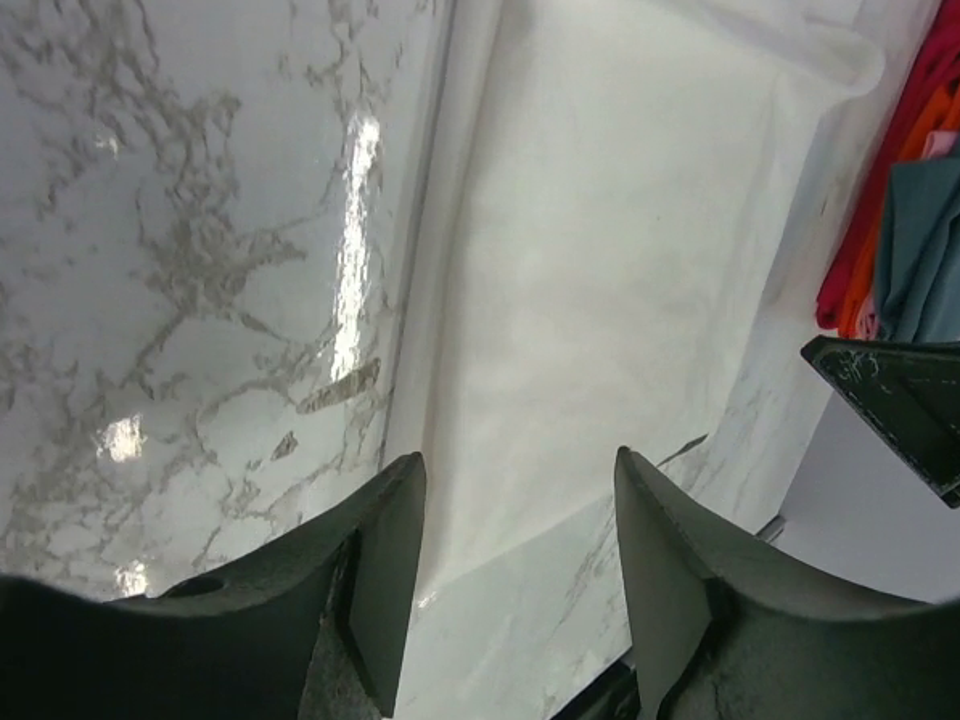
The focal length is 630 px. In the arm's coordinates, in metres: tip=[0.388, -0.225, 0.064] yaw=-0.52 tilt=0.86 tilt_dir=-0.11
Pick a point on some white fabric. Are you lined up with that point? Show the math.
White fabric: at (645, 129)
Spot straight below the gripper: (380, 384)
Offset right in the image ≈ 0.110 m
Offset up in the image ≈ 0.055 m
Image right, in the arm's axes = (cos(yaw), sin(yaw)) = (cos(-0.52), sin(-0.52)) = (0.868, -0.497)
Image up, in the arm's axes = (-sin(yaw), cos(yaw)) = (0.497, 0.868)
Move = offset right × image right + offset up × image up = 0.110 × (0.868, -0.497) + 0.055 × (0.497, 0.868) = (0.123, -0.007) m
New position = tip + move = (0.388, -0.225) + (0.123, -0.007) = (0.511, -0.232) m
Length of the move = √(0.123² + (-0.007)²) = 0.123 m
Lined up (within 0.02 m)? 0.123 ≥ 0.02, so no
